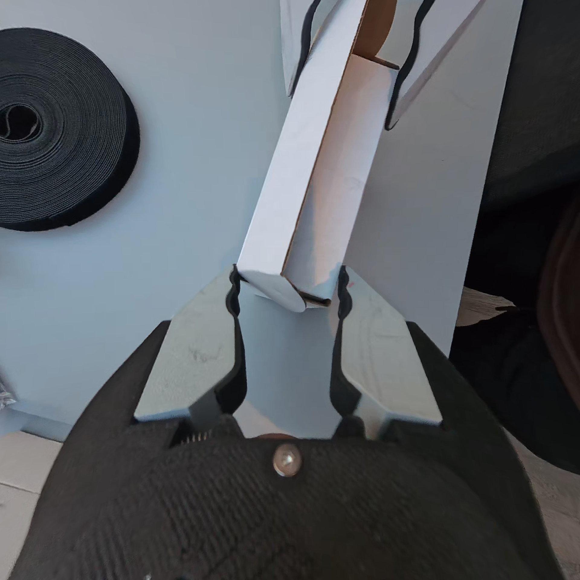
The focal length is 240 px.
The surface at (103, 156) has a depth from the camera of 22.1 centimetres.
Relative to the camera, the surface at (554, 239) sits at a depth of 26.2 centimetres.
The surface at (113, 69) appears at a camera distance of 24.9 centimetres.
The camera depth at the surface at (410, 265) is 24.4 centimetres.
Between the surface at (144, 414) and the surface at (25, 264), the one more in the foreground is the surface at (144, 414).
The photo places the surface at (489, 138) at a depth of 25.9 centimetres.
